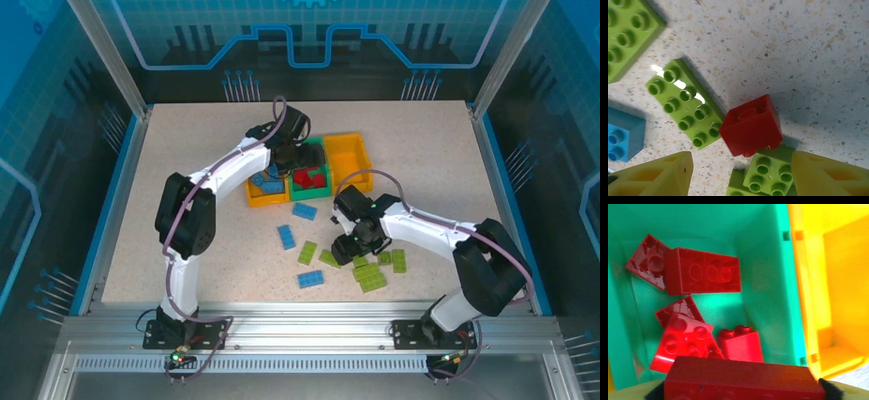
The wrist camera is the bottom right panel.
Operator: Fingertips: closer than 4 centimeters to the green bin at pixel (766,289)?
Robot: No.
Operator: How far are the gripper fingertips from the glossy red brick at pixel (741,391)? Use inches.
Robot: 0.7 inches.
